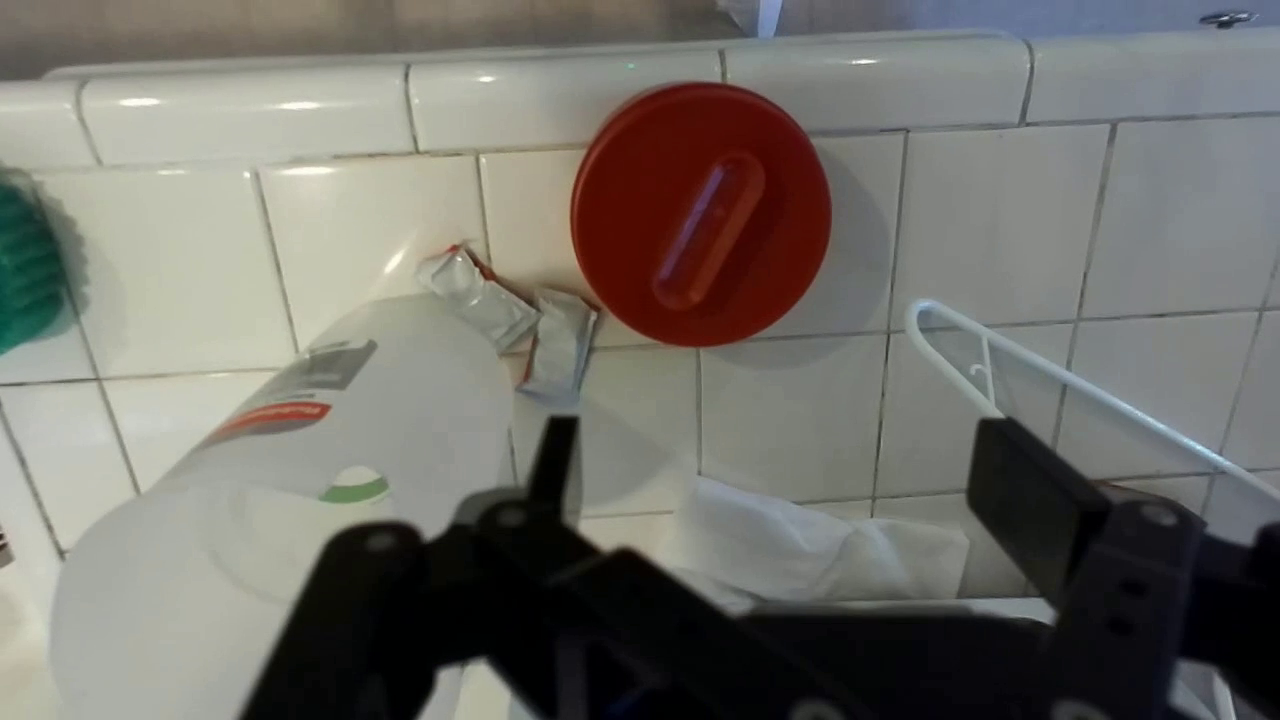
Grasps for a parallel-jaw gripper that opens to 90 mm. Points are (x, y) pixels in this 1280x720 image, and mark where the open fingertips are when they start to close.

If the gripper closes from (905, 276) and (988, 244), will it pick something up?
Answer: No

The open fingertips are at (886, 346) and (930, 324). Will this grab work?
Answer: Yes

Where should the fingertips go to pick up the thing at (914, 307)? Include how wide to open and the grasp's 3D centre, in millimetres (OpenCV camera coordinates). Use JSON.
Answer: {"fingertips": [[903, 268], [930, 370]], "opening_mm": 65, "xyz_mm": [153, -22, 408]}

